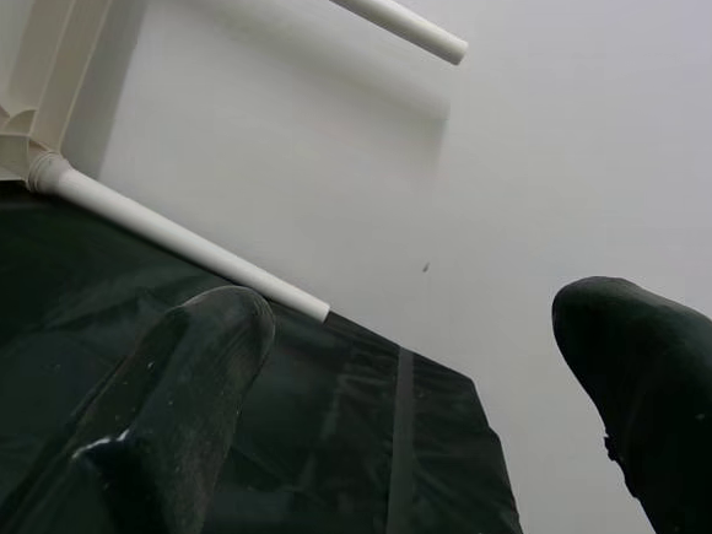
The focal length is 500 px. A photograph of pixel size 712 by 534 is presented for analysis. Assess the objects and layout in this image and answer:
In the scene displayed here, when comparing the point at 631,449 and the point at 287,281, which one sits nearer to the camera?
the point at 631,449

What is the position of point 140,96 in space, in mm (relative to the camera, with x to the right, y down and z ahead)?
(-284, -225, 655)

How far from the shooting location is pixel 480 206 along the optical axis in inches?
24.89

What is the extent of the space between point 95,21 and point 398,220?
1.409ft

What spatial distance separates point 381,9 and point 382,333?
0.403 m

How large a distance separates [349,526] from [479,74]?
1.663ft

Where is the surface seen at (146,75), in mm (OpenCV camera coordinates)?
(-274, -251, 648)

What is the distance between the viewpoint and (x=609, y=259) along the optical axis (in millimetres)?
624

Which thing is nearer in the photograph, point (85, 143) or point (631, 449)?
point (631, 449)

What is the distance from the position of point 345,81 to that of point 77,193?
347 millimetres

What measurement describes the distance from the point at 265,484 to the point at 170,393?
11.29 inches

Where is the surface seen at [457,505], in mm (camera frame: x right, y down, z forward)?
(81, 189, 397)

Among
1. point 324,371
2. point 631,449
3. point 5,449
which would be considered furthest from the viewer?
point 324,371

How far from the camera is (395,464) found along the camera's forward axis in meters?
0.406

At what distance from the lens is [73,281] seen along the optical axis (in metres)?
0.426

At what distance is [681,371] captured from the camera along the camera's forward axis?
66mm

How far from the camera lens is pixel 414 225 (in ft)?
2.127

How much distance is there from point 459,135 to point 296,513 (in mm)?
470

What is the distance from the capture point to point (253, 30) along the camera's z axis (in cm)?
61.4

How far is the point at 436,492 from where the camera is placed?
1.302 feet

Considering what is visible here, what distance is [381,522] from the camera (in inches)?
13.19

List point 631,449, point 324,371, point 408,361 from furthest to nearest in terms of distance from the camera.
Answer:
point 408,361 > point 324,371 > point 631,449

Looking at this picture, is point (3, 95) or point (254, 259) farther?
point (254, 259)
